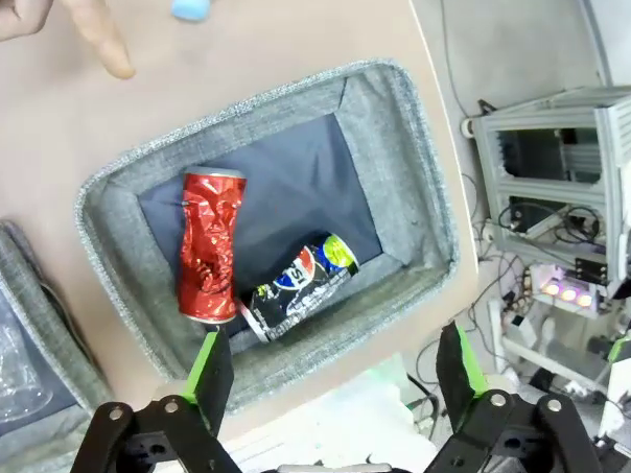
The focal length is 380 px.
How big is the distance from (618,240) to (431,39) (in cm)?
108.8

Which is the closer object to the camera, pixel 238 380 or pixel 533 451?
pixel 533 451

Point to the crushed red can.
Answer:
(210, 259)

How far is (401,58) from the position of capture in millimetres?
384

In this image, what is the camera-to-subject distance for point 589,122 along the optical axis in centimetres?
95.8

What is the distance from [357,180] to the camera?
0.383 meters

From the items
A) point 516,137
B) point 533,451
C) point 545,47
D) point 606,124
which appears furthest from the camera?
point 545,47

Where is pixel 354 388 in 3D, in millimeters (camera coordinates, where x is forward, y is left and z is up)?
(580, -64, -247)

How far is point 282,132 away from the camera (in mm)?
343

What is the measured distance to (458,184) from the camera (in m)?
0.443

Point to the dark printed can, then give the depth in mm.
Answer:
[300, 286], 332 mm

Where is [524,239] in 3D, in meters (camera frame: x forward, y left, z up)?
(1.455, -0.895, -0.011)

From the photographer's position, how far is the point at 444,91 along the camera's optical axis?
58.29 inches

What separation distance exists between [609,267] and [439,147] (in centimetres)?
110.2

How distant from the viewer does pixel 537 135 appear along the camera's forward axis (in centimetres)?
140.3

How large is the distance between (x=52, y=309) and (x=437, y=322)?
43.7cm

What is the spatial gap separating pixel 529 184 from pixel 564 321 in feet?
4.815

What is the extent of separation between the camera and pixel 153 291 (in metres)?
0.316

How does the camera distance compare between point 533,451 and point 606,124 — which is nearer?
point 533,451
